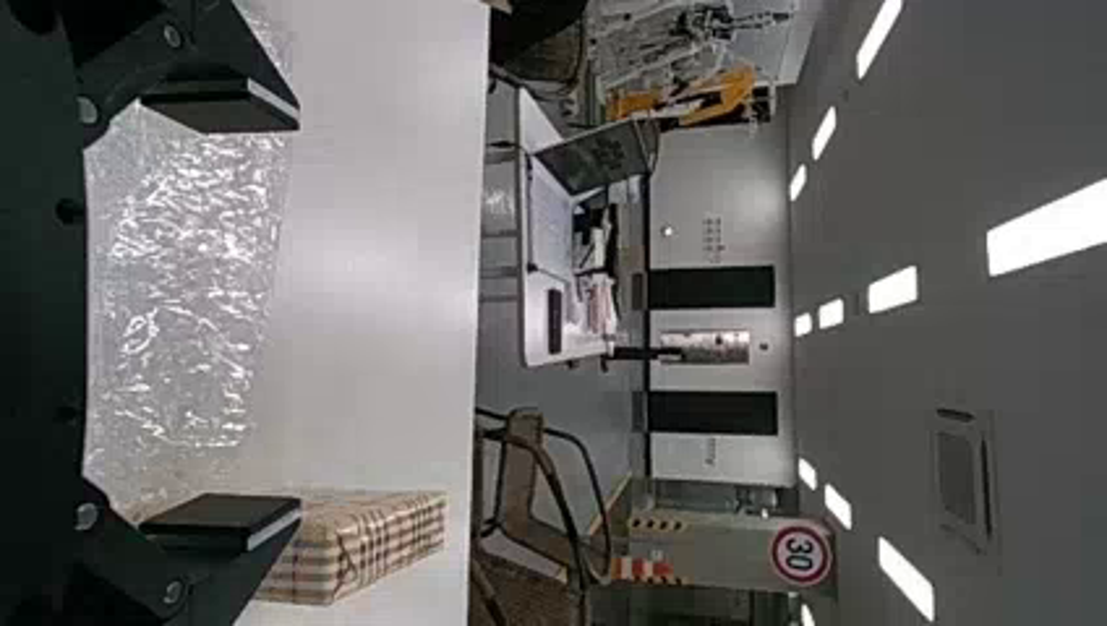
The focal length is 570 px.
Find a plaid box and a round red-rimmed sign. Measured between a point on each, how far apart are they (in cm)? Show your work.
Plaid box: at (366, 533), depth ≈ 23.7 cm
Round red-rimmed sign: at (800, 554), depth ≈ 436.1 cm
Difference in the image plane ≈ 263.1 cm
Depth difference = 436.1 - 23.7 = 412.4 cm
Total distance = sqrt(difference in the image plane^2 + depth difference^2) = sqrt(263.1^2 + 412.4^2) = 489.2 cm
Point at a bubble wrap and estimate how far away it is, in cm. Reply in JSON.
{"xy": [186, 189], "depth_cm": 25.0}
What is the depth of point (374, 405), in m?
0.442
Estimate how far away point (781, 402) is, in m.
9.016
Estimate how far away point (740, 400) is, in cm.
916.6
